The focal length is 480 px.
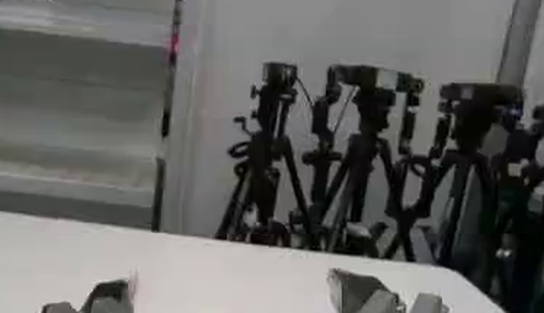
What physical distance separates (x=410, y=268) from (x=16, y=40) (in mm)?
1238

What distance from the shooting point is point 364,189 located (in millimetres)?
1320

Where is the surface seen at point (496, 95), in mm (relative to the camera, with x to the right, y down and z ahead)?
(551, -148, 1236)

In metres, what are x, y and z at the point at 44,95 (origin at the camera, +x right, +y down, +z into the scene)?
(-0.674, -0.181, 1.353)

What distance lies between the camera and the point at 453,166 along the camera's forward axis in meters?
1.39

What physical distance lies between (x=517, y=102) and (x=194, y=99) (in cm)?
88.7

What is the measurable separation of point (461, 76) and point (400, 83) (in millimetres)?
483

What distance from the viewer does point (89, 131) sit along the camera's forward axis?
1.38m

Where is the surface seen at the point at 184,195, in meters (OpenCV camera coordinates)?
(-0.294, 0.131, 1.556)

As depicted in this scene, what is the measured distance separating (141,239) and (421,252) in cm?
102.5

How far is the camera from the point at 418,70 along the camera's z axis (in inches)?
65.38

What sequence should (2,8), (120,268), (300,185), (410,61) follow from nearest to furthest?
(120,268), (2,8), (300,185), (410,61)

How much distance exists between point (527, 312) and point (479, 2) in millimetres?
976

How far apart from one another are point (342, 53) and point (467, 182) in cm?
57.2

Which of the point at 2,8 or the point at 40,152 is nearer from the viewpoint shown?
the point at 2,8

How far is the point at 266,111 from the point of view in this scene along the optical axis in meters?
1.15

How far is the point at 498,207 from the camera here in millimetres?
1308

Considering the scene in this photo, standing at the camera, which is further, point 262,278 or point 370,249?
point 370,249

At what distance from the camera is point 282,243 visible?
1234 mm

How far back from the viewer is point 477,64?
1.68 m

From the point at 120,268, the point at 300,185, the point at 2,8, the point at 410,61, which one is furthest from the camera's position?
the point at 410,61

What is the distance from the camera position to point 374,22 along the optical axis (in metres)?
1.60

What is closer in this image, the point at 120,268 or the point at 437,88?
the point at 120,268
